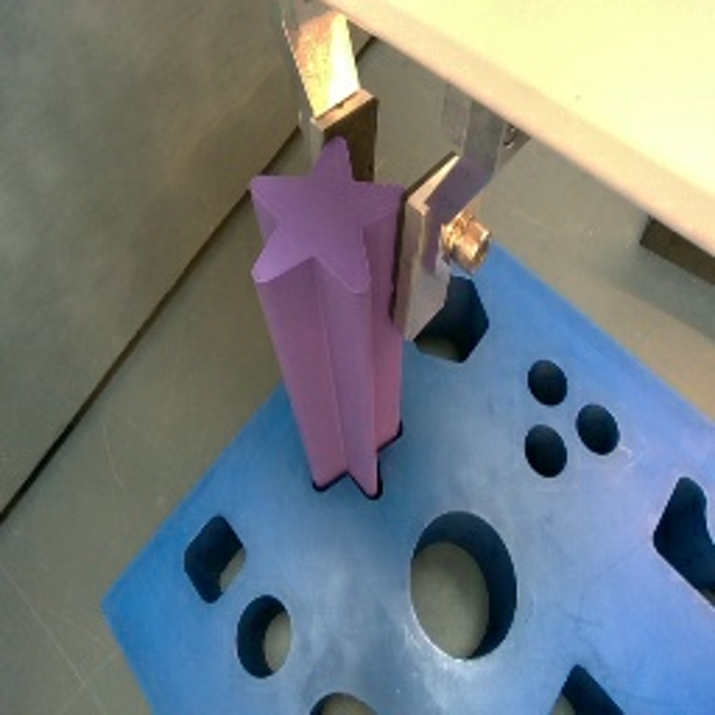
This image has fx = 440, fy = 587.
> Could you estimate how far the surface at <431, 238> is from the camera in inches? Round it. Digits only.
4
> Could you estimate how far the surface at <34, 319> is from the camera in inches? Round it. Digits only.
10
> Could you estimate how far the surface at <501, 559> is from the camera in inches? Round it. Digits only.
8
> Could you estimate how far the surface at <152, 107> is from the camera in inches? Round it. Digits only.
12
